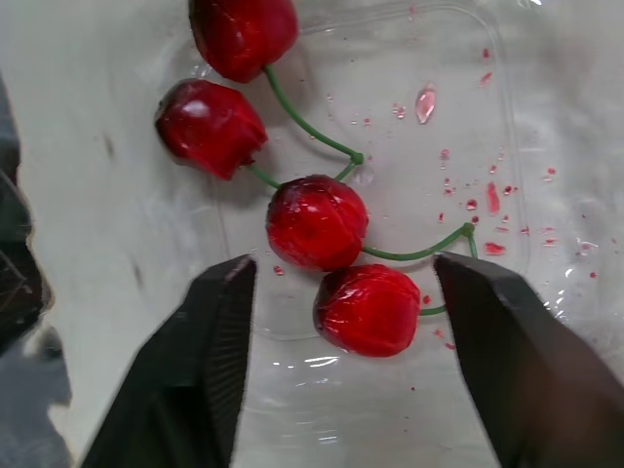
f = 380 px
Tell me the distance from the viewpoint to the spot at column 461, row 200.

13.0 centimetres

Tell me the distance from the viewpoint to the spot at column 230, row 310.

7.9 centimetres

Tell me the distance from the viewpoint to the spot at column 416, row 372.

13.3 centimetres

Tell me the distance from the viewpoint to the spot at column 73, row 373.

15.0 centimetres

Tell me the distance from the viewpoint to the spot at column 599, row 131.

12.2 centimetres

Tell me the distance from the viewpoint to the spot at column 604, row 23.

11.7 centimetres

